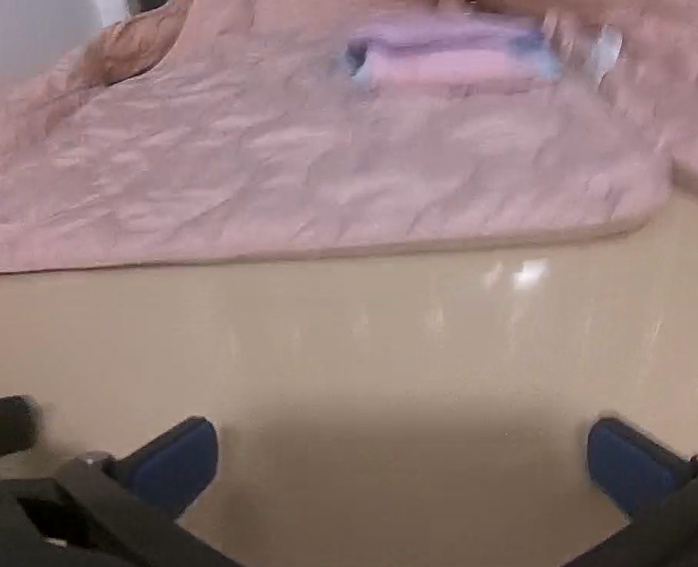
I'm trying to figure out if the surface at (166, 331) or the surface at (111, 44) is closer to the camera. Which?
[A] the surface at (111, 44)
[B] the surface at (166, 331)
[B] the surface at (166, 331)
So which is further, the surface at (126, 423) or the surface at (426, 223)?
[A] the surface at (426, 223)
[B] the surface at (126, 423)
[A] the surface at (426, 223)
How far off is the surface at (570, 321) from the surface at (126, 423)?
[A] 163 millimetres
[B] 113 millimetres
[A] 163 millimetres
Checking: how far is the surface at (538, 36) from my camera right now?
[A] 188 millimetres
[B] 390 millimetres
[B] 390 millimetres
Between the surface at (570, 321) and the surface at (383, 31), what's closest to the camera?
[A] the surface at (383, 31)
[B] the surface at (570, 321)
[B] the surface at (570, 321)
